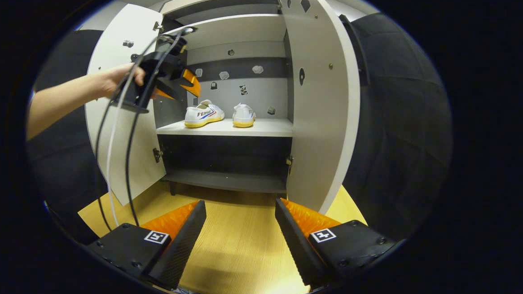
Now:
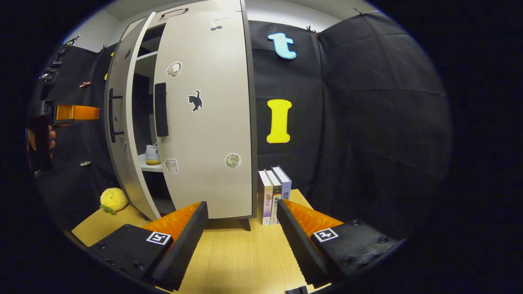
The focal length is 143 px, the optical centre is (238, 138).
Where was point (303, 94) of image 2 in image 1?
hidden
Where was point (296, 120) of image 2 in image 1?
hidden
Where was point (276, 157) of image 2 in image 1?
hidden
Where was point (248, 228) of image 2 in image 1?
hidden
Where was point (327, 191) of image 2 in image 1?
[358, 178]
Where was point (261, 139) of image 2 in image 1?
hidden
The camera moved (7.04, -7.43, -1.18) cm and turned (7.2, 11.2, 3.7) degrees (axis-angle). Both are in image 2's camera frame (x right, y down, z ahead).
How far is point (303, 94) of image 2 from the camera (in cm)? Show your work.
In image 1: hidden, so can't triangulate
Estimated depth ~ 85.6 cm
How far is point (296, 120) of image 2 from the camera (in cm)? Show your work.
In image 1: hidden, so can't triangulate
Estimated depth ~ 88.2 cm
